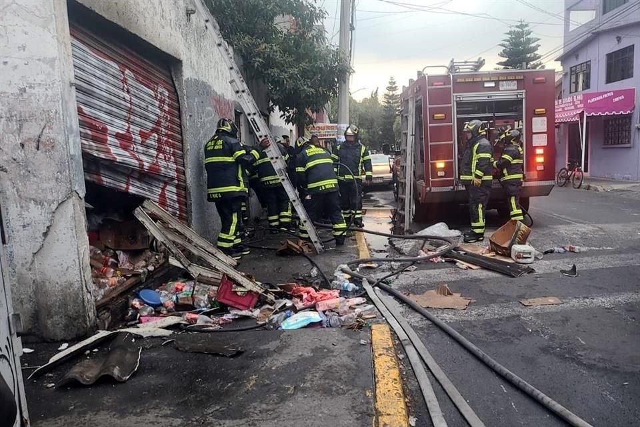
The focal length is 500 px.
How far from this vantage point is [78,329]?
4.15 m

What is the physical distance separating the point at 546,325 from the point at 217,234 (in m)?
5.32

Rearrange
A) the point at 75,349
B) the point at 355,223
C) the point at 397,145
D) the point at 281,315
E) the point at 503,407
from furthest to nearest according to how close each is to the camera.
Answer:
the point at 397,145 > the point at 355,223 > the point at 281,315 > the point at 75,349 > the point at 503,407

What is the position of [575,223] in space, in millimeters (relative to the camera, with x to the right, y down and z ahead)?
(4906, 198, 9594)

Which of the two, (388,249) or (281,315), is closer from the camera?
(281,315)

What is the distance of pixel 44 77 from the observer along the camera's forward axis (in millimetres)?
3906

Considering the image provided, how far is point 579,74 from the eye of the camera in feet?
81.5

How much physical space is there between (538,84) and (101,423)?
869cm

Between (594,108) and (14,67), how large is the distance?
21.7m

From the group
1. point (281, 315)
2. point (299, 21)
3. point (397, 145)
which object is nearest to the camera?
point (281, 315)

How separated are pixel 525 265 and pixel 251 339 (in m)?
3.95

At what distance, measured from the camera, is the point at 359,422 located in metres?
2.84

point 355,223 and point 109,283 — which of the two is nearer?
point 109,283

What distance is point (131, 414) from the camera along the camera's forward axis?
3025 millimetres

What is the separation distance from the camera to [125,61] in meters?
5.61

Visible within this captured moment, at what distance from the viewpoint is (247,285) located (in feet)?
16.6

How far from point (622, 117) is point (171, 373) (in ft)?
74.1

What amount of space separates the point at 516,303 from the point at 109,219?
4.42 metres

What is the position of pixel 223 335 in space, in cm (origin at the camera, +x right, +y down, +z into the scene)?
(-84, 106, 433)

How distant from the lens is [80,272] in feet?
13.4

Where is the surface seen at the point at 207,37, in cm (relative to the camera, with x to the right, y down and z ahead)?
(-181, -282, 800)

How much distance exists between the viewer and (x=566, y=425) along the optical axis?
9.46 feet

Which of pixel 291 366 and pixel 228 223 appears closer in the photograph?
pixel 291 366
